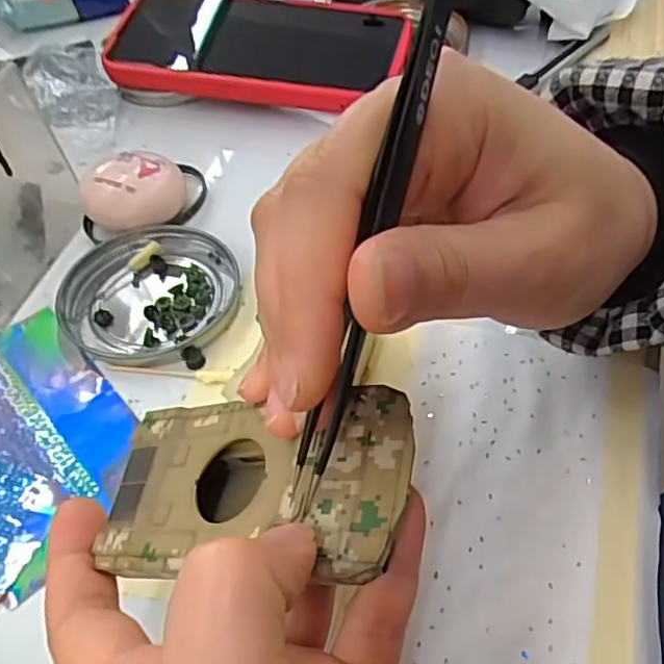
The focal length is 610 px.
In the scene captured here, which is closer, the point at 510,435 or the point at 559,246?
the point at 559,246

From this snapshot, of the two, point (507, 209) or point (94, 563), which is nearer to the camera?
point (507, 209)

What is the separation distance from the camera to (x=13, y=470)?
263 millimetres

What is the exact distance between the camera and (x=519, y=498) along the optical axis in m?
0.221

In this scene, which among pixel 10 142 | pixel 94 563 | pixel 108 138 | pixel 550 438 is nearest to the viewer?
pixel 94 563

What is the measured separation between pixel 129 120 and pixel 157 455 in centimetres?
27.6

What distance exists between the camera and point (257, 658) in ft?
0.315

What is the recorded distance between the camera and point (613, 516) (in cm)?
20.8

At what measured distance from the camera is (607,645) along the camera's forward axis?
0.180 m

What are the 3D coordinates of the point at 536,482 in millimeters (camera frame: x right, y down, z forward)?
(81, 59, 223)

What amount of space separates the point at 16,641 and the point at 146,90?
1.017 ft

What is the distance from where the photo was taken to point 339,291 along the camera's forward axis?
128 millimetres

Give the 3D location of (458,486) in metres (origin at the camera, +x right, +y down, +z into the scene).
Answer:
(0.050, 0.061, 0.227)

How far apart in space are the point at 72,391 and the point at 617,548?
23.5cm

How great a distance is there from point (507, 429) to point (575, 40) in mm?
272

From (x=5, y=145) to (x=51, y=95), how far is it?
79 millimetres

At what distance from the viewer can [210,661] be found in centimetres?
9.5

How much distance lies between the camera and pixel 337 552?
0.134 metres

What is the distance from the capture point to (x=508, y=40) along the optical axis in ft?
1.414

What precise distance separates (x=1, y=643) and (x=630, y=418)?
0.249 meters

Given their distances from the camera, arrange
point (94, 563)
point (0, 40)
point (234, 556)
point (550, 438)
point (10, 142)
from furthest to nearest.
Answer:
point (0, 40)
point (10, 142)
point (550, 438)
point (94, 563)
point (234, 556)

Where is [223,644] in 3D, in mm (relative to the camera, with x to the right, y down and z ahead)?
(-18, 52, 96)
